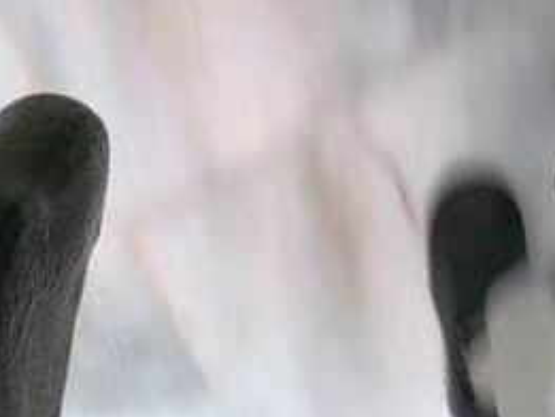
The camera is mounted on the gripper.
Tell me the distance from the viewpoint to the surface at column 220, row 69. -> 63.3 centimeters
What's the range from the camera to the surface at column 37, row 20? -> 64.9 centimeters
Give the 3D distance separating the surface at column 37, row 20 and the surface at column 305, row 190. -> 24.6 centimeters
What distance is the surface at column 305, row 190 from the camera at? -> 63.8 centimeters
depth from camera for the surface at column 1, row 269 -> 6.9 centimeters
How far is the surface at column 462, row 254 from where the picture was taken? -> 59.8 centimeters
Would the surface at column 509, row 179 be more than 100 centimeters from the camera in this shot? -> no
